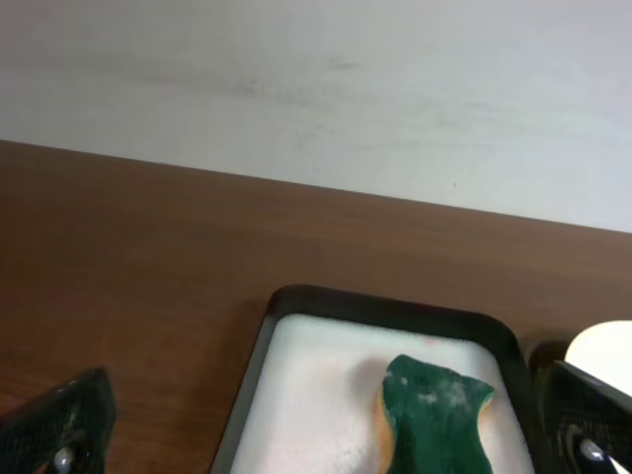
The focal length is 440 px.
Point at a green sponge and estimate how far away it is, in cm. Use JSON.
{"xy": [429, 402], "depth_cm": 26.4}
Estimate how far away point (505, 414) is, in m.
0.29
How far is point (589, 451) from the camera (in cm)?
7.8
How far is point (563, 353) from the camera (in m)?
0.36
